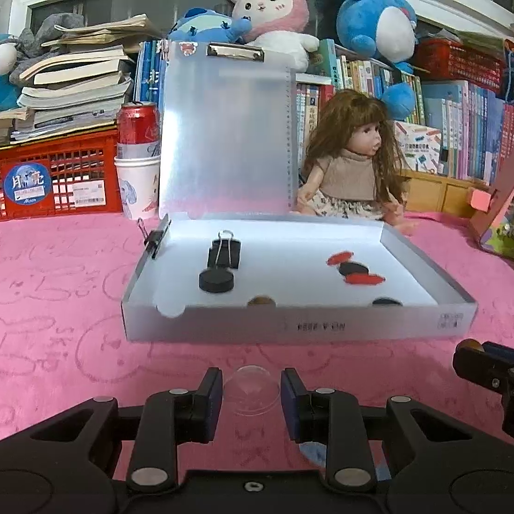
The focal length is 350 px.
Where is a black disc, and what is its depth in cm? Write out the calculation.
Pixel: (212, 279)
Edges: (198, 280), (233, 280)
Span in the image = 233 - 198 = 35 px
Physical span: about 3.3 cm
Distance = focal length * physical span / span in the image = 350 * 3.3 / 35 = 33.0 cm
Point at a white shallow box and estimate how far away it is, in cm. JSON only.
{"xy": [284, 252], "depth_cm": 41.7}
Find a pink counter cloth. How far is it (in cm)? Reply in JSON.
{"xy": [16, 334], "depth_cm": 24.8}
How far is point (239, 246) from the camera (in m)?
0.408
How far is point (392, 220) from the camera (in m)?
0.540
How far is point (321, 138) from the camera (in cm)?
52.3
